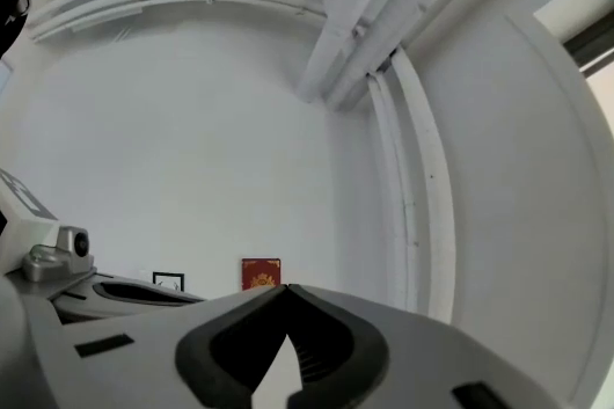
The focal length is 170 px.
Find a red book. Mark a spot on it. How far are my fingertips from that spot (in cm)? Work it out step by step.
Where the fingertips would meet: at (282, 283), depth ≈ 10.7 cm
Red book: at (257, 271), depth ≈ 74.1 cm
Ahead = object depth - fingertip depth = 74.1 - 10.7 = 63.4 cm
Right of the fingertips ≈ -15.2 cm
Down from the fingertips ≈ 26.4 cm
Total distance = √(ahead² + right² + down²) = √(63.4² + (-15.2)² + 26.4²) = 70.3 cm
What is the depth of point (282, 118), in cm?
98.7
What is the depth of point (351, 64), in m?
0.782
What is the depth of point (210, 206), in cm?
78.7
